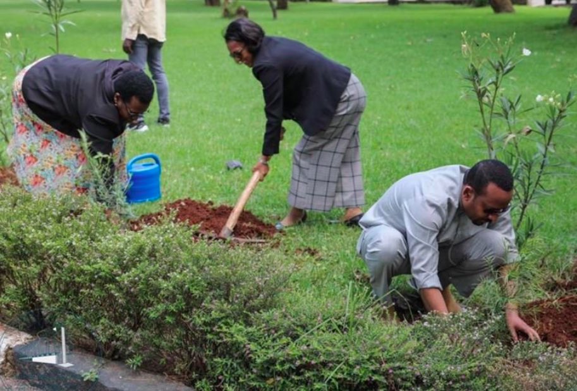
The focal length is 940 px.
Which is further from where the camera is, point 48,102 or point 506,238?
point 48,102

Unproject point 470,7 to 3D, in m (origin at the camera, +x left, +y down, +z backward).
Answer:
(-6.83, -7.05, -35.34)

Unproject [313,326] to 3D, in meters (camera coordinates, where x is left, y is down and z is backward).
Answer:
(-0.10, 0.52, -3.73)

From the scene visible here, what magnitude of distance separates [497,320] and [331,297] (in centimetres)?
90

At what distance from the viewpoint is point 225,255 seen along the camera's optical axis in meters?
4.05

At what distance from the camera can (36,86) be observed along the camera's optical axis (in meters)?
6.05

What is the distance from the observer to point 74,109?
594 centimetres

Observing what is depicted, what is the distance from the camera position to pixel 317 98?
6.49m

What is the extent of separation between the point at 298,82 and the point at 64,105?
1.58 metres

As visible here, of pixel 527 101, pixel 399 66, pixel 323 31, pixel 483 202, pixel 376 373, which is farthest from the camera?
pixel 323 31

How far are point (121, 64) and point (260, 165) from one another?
1.18m

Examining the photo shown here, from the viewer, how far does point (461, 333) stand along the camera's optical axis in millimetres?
3793

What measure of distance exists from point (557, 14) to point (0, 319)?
84.1ft

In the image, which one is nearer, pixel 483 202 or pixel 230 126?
pixel 483 202

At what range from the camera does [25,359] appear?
168 inches

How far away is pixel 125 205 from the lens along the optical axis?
538 cm

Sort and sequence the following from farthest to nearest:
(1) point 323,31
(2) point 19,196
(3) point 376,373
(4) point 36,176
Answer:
(1) point 323,31, (4) point 36,176, (2) point 19,196, (3) point 376,373

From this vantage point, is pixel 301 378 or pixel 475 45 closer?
pixel 301 378

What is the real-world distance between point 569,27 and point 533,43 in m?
3.04

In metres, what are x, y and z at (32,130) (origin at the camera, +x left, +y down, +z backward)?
(1.71, -0.43, -6.29)

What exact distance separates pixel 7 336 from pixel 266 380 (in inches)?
61.0

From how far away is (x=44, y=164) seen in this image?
633cm

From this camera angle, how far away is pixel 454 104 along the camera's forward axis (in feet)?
39.0
